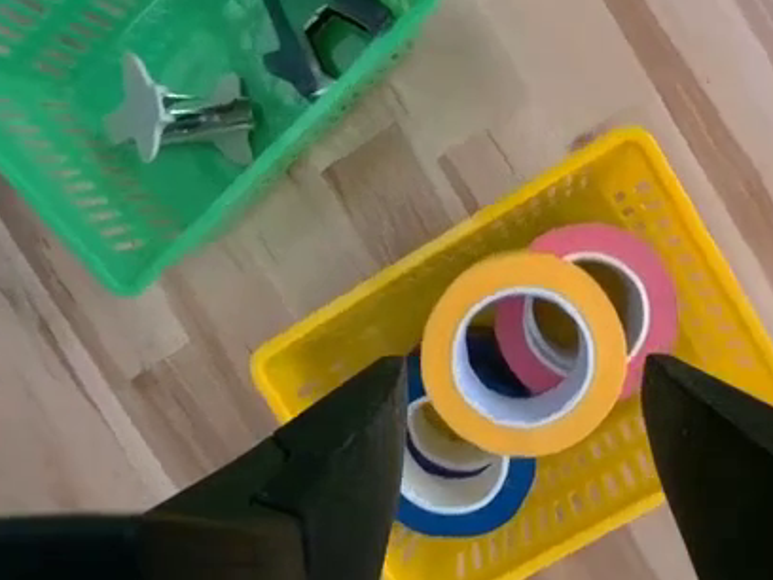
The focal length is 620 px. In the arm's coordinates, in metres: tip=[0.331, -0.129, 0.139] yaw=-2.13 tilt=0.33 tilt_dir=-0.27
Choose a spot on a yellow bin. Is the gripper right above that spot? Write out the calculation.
Yellow bin: at (720, 338)
Where the gripper would land: (535, 315)
Offset right in the image ≈ 0.066 m
Offset up in the image ≈ -0.009 m
Image right, in the arm's axes = (cos(yaw), sin(yaw)) = (cos(-2.13), sin(-2.13)) = (-0.531, -0.848)
Image up, in the arm's axes = (-sin(yaw), cos(yaw)) = (0.848, -0.531)
Move = offset right × image right + offset up × image up = 0.066 × (-0.531, -0.848) + (-0.009) × (0.848, -0.531) = (-0.043, -0.051) m
New position = tip + move = (0.331, -0.129) + (-0.043, -0.051) = (0.288, -0.180) m
Distance to move = √((-0.043)² + (-0.051)²) = 0.067 m
Lined up (within 0.02 m)? 0.067 ≥ 0.02, so no
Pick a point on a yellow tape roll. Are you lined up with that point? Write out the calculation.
Yellow tape roll: at (521, 353)
Where the gripper would land: (535, 315)
Offset right in the image ≈ -0.005 m
Offset up in the image ≈ -0.011 m
Image right, in the arm's axes = (cos(yaw), sin(yaw)) = (cos(-2.13), sin(-2.13)) = (-0.531, -0.848)
Image up, in the arm's axes = (-sin(yaw), cos(yaw)) = (0.848, -0.531)
Move = offset right × image right + offset up × image up = -0.005 × (-0.531, -0.848) + (-0.011) × (0.848, -0.531) = (-0.007, 0.010) m
New position = tip + move = (0.331, -0.129) + (-0.007, 0.010) = (0.324, -0.119) m
Distance to move = √((-0.007)² + 0.010²) = 0.012 m
Lined up (within 0.02 m)? 0.012 < 0.02, so yes
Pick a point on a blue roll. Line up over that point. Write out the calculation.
Blue roll: at (461, 472)
Where the gripper would land: (535, 315)
Offset right in the image ≈ -0.027 m
Offset up in the image ≈ -0.062 m
Image right, in the arm's axes = (cos(yaw), sin(yaw)) = (cos(-2.13), sin(-2.13)) = (-0.531, -0.848)
Image up, in the arm's axes = (-sin(yaw), cos(yaw)) = (0.848, -0.531)
Move = offset right × image right + offset up × image up = -0.027 × (-0.531, -0.848) + (-0.062) × (0.848, -0.531) = (-0.038, 0.056) m
New position = tip + move = (0.331, -0.129) + (-0.038, 0.056) = (0.293, -0.073) m
Distance to move = √((-0.038)² + 0.056²) = 0.068 m
Lined up already (within 0.02 m)? 0.068 ≥ 0.02, so no
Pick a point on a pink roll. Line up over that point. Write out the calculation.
Pink roll: at (635, 292)
Where the gripper would land: (535, 315)
Offset right in the image ≈ 0.032 m
Offset up in the image ≈ 0.008 m
Image right, in the arm's axes = (cos(yaw), sin(yaw)) = (cos(-2.13), sin(-2.13)) = (-0.531, -0.848)
Image up, in the arm's axes = (-sin(yaw), cos(yaw)) = (0.848, -0.531)
Move = offset right × image right + offset up × image up = 0.032 × (-0.531, -0.848) + 0.008 × (0.848, -0.531) = (-0.010, -0.031) m
New position = tip + move = (0.331, -0.129) + (-0.010, -0.031) = (0.321, -0.160) m
Distance to move = √((-0.010)² + (-0.031)²) = 0.033 m
Lined up already (within 0.02 m)? 0.033 ≥ 0.02, so no
